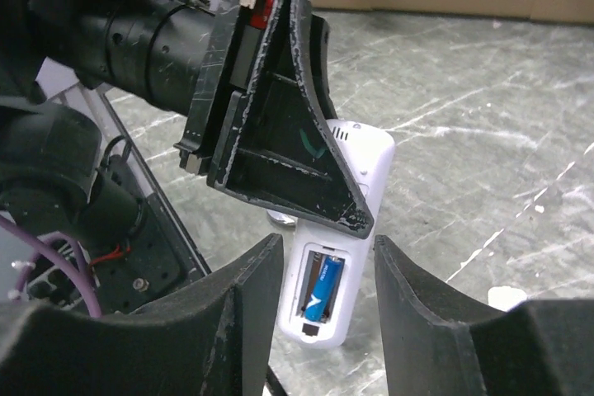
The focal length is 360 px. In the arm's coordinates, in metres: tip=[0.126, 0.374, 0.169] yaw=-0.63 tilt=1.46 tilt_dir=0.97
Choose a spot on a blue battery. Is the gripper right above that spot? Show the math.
Blue battery: at (324, 289)
Spot straight below the gripper: (353, 295)
Offset right in the image ≈ -0.015 m
Offset up in the image ≈ 0.002 m
Image right, in the arm's axes = (cos(yaw), sin(yaw)) = (cos(-0.63), sin(-0.63)) = (0.808, -0.589)
Image up, in the arm's axes = (-sin(yaw), cos(yaw)) = (0.589, 0.808)
Move = offset right × image right + offset up × image up = -0.015 × (0.808, -0.589) + 0.002 × (0.589, 0.808) = (-0.011, 0.010) m
Goal = tip + move = (0.126, 0.374) + (-0.011, 0.010) = (0.115, 0.384) m
Distance to move = √((-0.011)² + 0.010²) = 0.015 m
Lined up (within 0.02 m)? 0.015 < 0.02, so yes
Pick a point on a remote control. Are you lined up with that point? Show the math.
Remote control: at (357, 264)
Spot straight below the gripper: (353, 295)
Offset right in the image ≈ 0.004 m
Offset up in the image ≈ 0.014 m
Image right, in the arm's axes = (cos(yaw), sin(yaw)) = (cos(-0.63), sin(-0.63)) = (0.808, -0.589)
Image up, in the arm's axes = (-sin(yaw), cos(yaw)) = (0.589, 0.808)
Move = offset right × image right + offset up × image up = 0.004 × (0.808, -0.589) + 0.014 × (0.589, 0.808) = (0.011, 0.009) m
Goal = tip + move = (0.126, 0.374) + (0.011, 0.009) = (0.137, 0.383) m
Distance to move = √(0.011² + 0.009²) = 0.014 m
Lined up (within 0.02 m)? 0.014 < 0.02, so yes
